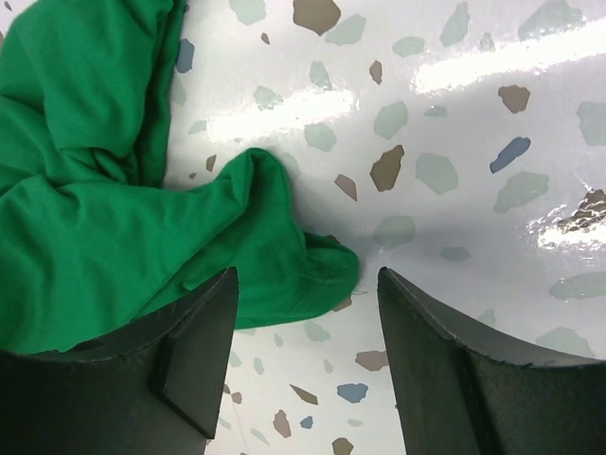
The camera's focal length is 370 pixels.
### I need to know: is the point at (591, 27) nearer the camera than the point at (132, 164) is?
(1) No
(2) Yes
(2) Yes

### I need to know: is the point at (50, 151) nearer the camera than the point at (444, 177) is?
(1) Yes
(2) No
(2) No

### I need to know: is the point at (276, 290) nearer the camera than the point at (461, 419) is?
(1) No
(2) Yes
(1) No

